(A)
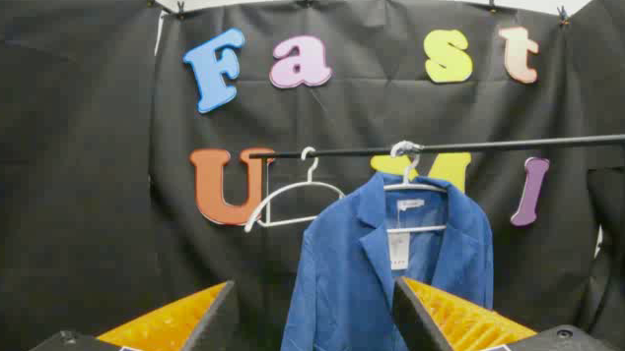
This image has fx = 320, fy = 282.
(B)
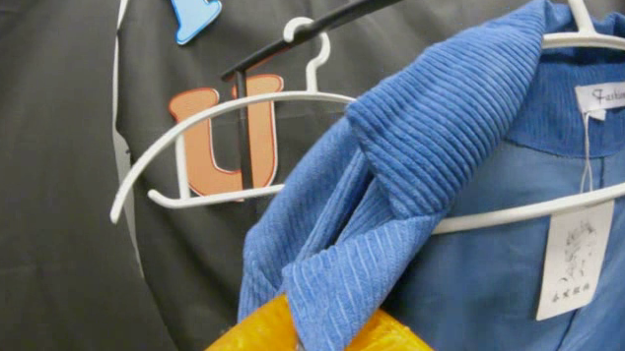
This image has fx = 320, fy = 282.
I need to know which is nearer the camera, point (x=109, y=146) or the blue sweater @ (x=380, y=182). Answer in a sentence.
The closer one is the blue sweater @ (x=380, y=182).
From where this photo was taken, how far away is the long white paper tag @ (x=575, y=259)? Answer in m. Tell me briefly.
Maybe 0.121 m.
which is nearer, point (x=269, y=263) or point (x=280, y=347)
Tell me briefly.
Looks like point (x=280, y=347).
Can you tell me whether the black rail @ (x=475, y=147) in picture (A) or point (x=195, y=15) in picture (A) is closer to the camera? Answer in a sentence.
The black rail @ (x=475, y=147) in picture (A) is closest.
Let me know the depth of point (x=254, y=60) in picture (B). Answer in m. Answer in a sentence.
Point (x=254, y=60) in picture (B) sits about 0.369 m away.
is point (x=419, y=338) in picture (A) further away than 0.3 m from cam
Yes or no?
No.
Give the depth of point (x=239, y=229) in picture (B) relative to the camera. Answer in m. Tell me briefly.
0.661 m.
